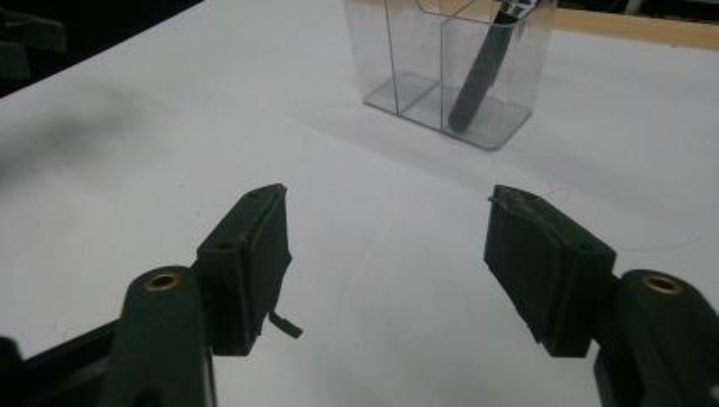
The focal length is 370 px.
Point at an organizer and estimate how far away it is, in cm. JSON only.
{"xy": [450, 55], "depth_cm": 22.0}
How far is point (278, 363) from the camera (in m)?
0.179
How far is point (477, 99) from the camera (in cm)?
22.8
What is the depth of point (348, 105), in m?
0.318
